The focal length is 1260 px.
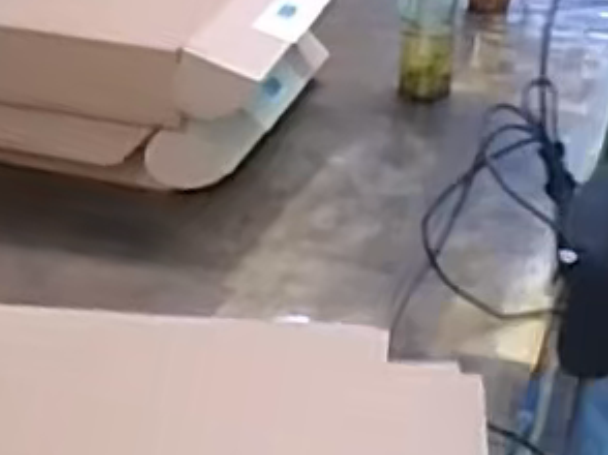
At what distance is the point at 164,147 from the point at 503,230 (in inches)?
13.40

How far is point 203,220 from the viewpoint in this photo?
1.273 meters

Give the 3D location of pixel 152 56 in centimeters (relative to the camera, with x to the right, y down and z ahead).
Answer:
(-14.2, -16.0, 119.1)

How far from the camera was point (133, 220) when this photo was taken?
1.285 metres

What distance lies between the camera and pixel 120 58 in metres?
1.204

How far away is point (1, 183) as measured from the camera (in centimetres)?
128.7

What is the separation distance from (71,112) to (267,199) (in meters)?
0.211

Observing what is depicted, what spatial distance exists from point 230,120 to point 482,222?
10.51 inches

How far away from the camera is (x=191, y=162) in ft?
4.109

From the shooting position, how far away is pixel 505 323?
1108mm

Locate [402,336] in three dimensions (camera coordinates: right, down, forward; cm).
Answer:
(8.3, 9.2, 107.3)

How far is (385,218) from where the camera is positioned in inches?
49.45

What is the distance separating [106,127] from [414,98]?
43.1 cm

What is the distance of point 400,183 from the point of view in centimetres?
131.1

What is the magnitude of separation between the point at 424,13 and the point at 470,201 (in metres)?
0.313

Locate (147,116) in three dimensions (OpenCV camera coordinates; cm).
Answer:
(-14.8, -10.6, 121.5)

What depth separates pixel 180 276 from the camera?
3.890 feet

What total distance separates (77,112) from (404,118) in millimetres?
440
